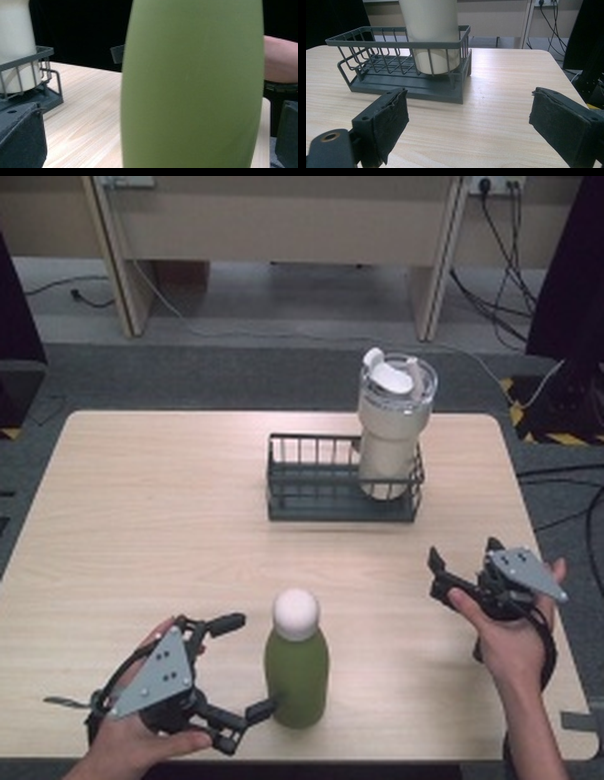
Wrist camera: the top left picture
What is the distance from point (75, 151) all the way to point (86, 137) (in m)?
0.031

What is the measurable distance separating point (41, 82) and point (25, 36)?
0.087m

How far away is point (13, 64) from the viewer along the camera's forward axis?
1.110 feet

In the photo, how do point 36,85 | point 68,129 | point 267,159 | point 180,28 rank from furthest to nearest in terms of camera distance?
point 36,85 → point 68,129 → point 267,159 → point 180,28

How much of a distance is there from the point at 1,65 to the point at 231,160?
33.2 cm

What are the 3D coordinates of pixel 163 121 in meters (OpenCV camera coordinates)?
(0.005, 0.014, 0.091)

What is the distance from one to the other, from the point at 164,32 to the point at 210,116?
0.035 m

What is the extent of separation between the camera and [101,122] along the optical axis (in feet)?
1.241

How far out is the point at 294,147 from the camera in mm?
86

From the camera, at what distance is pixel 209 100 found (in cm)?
8.6

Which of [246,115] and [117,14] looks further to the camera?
[117,14]

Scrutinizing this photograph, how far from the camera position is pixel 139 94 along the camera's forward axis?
94 mm

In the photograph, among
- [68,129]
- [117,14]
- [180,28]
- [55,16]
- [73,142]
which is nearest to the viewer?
[180,28]

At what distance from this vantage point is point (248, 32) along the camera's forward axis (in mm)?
86

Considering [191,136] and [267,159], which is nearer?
[191,136]

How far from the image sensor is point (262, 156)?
30.3cm

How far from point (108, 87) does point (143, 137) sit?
42.4 cm

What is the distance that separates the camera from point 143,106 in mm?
94

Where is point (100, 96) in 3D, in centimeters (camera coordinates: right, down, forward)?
(-9.7, 2.4, 47.3)

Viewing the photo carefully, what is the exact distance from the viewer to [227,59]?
0.276 ft

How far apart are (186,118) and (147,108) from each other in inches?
0.60

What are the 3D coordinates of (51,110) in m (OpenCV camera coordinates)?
(-0.174, 0.047, 0.418)
